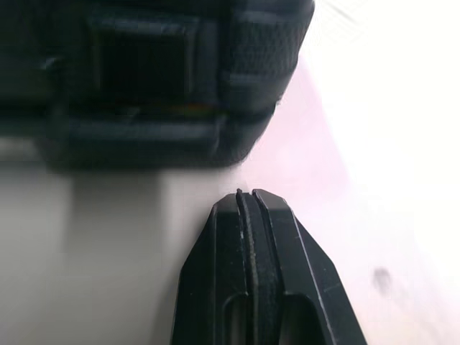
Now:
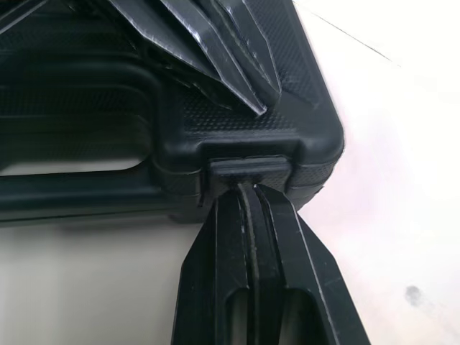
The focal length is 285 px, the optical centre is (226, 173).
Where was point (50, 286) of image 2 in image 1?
out of view
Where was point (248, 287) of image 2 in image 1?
on the gripper
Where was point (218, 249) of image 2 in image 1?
on the gripper
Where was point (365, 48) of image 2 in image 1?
out of view
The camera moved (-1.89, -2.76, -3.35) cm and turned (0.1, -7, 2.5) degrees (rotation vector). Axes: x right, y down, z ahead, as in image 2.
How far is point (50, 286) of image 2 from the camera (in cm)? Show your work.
Match in image 1: out of view, so can't triangulate
Depth by eye ~ 10.9 cm
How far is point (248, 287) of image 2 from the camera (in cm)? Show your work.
Match in image 1: it moves with the camera, so can't triangulate
Depth by eye ~ 5.6 cm
